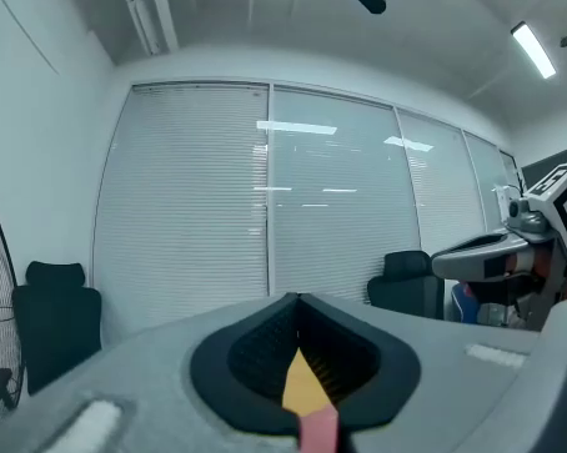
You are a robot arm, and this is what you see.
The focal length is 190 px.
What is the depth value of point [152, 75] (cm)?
Approximately 98.9 cm.

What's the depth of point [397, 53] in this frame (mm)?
Maybe 1372 mm.

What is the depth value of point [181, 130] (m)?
The depth is 1.016 m.

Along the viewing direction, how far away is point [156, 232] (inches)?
It's about 37.3 in away.

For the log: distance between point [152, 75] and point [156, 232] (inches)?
Straight line: 46.8 in.

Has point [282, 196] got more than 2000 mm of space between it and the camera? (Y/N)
N

